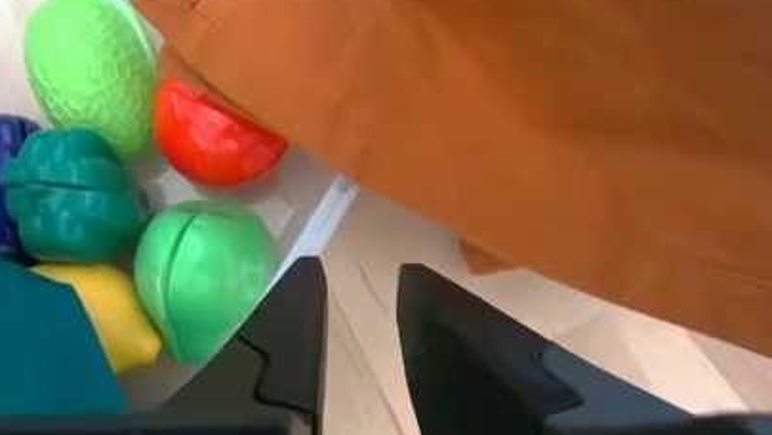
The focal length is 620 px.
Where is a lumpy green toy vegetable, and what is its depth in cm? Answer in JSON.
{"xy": [77, 212], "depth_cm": 21.5}
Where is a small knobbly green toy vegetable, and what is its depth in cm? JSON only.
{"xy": [90, 52], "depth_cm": 23.7}
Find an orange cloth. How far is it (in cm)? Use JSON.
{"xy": [593, 65], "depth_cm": 14.7}
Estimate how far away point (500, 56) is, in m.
0.18
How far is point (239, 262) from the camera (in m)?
0.21
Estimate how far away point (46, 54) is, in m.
0.24
